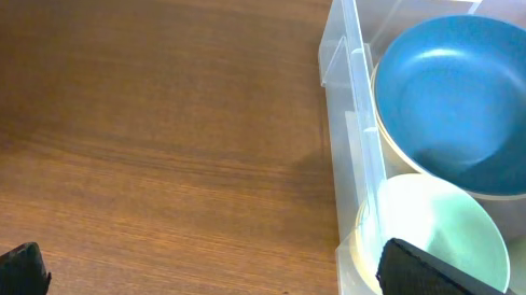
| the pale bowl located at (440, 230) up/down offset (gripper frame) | down 15 cm |
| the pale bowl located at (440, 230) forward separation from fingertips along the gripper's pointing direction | 19 cm |
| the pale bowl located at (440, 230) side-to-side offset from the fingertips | right 21 cm |
